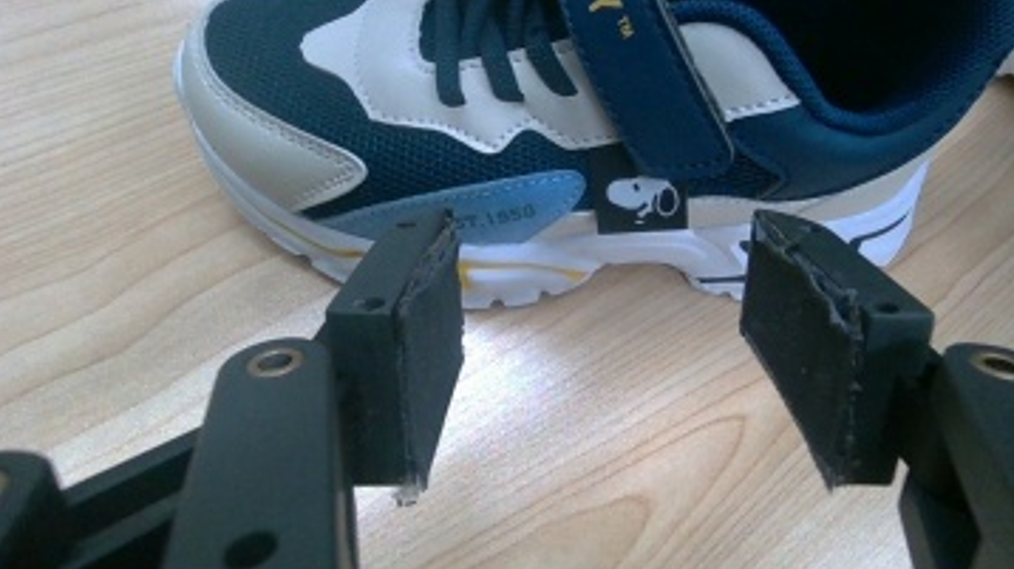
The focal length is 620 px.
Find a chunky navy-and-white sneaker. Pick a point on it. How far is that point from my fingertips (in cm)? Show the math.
Where the fingertips would meet: at (590, 239), depth ≈ 10.8 cm
Chunky navy-and-white sneaker: at (618, 89), depth ≈ 13.1 cm
Ahead = object depth − fingertip depth = 13.1 − 10.8 = 2.3 cm
Right of the fingertips ≈ 0.7 cm
Down from the fingertips ≈ -3.3 cm
Distance = √(ahead² + right² + down²) = √(2.3² + 0.7² + (-3.3)²) = 4.1 cm
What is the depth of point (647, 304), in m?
0.20
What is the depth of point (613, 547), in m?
0.16
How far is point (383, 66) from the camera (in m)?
0.15
